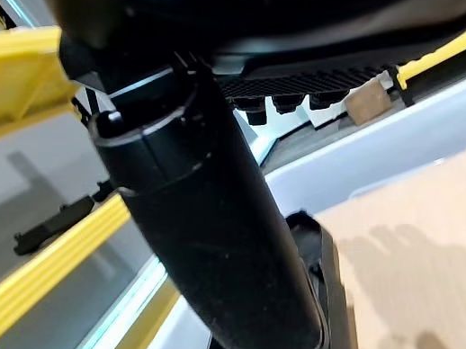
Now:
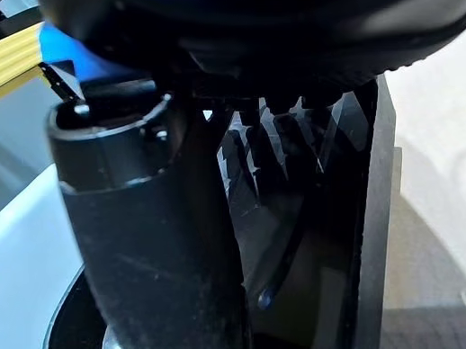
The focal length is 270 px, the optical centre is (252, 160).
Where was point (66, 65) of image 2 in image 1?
on the gripper
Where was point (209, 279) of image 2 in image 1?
on the gripper
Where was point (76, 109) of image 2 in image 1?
on the gripper
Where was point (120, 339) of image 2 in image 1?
on the gripper
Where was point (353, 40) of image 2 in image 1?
on the gripper
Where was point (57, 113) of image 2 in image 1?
on the gripper
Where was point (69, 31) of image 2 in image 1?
on the gripper
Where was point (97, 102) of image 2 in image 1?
on the gripper
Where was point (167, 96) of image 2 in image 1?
on the gripper
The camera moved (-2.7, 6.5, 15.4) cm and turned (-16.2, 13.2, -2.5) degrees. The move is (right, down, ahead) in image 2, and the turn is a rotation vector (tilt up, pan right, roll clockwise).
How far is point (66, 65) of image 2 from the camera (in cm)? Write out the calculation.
In image 1: it moves with the camera, so can't triangulate
Estimated depth ~ 5.8 cm
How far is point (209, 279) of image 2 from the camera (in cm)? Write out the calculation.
In image 1: it moves with the camera, so can't triangulate
Estimated depth ~ 6.7 cm
